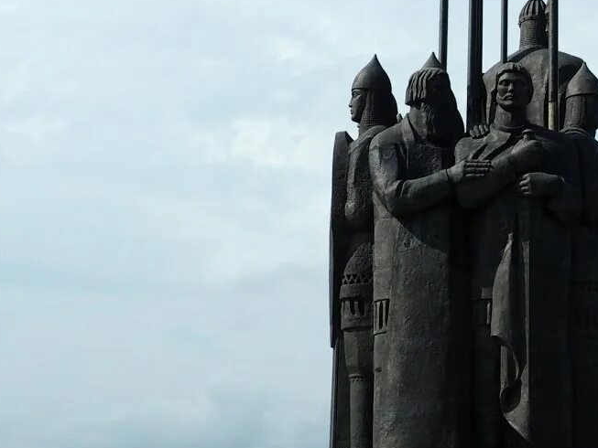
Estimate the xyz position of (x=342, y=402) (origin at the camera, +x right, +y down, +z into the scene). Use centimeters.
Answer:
(50, 201, 1844)

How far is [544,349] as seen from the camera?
661 inches

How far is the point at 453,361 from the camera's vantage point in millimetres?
17014

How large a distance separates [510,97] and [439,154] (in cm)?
103

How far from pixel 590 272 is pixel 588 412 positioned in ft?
4.92

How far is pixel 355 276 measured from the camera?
18.1 m

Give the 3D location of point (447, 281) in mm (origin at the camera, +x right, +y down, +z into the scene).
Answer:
(1560, 607, 17044)

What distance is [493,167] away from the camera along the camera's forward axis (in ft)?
55.3

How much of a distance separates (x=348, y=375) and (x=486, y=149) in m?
3.07

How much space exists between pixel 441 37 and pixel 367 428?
5.32 meters

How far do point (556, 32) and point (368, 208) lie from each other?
119 inches

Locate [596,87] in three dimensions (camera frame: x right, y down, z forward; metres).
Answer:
(3.51, -1.61, 18.87)

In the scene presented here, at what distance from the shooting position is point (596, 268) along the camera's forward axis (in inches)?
685

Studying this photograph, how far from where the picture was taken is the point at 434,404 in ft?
55.5

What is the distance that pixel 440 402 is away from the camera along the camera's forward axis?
55.5 feet

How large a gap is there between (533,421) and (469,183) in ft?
8.42

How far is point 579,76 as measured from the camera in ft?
62.1

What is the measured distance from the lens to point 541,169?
1695 cm
